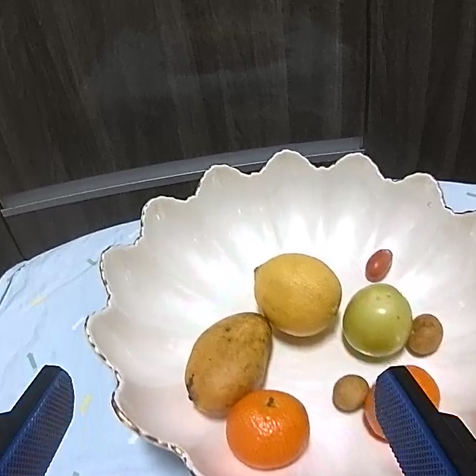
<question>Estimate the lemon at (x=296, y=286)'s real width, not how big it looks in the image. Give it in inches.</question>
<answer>2.3</answer>
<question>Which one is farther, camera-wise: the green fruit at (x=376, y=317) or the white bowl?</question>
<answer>white bowl</answer>
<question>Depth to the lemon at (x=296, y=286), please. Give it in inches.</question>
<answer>10.5</answer>
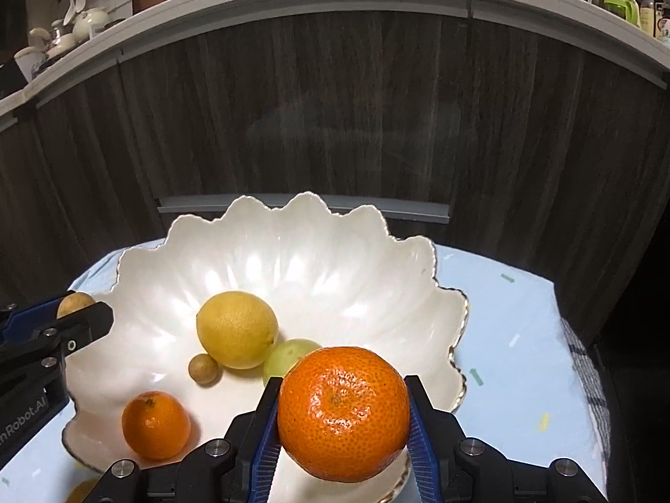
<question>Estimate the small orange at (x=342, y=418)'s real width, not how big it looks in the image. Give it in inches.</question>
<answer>1.5</answer>
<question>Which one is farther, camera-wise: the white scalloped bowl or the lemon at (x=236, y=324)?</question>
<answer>white scalloped bowl</answer>
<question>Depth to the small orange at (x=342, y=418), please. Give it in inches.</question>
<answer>3.4</answer>
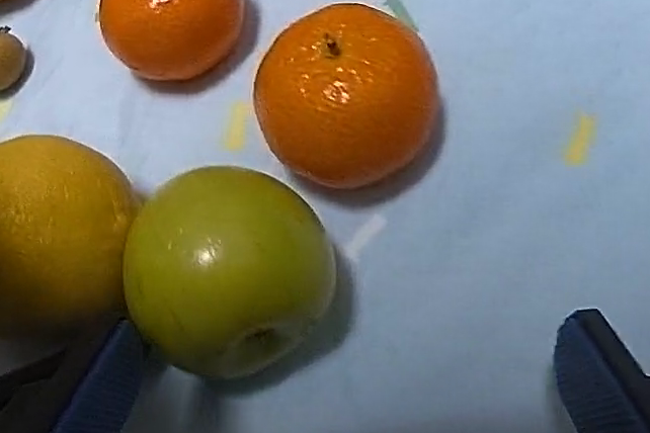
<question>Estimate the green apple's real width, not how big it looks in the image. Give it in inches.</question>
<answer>1.8</answer>
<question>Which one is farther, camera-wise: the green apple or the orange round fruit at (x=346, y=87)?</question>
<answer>orange round fruit</answer>
